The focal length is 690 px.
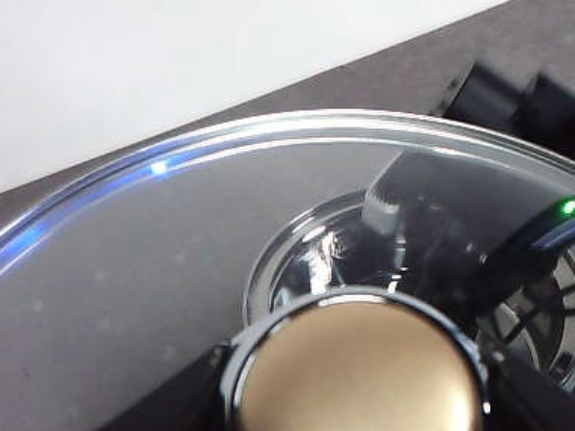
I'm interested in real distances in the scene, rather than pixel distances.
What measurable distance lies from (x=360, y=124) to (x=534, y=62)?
809 millimetres

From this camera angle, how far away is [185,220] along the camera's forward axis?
0.663ft

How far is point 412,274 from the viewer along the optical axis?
0.24 metres

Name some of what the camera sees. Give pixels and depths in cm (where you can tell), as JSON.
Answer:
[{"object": "plate", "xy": [310, 265]}, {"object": "lid", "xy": [88, 310], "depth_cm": 18.8}]

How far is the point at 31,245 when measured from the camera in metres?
0.19

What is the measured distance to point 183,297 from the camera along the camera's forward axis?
0.20 m

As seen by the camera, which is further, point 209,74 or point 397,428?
point 209,74

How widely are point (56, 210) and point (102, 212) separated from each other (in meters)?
0.01

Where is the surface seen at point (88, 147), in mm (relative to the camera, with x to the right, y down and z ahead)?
(-248, -85, 894)

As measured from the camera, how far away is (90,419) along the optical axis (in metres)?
0.18

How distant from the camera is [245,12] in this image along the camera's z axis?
89.6 cm

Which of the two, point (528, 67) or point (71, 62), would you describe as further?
point (528, 67)

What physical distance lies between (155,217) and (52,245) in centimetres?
2.8

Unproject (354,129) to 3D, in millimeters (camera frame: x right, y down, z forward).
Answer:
(21, -27, 211)

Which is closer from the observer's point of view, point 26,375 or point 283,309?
point 283,309

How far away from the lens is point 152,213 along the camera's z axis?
200 mm

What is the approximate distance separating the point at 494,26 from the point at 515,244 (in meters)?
0.88

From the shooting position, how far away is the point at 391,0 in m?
0.99
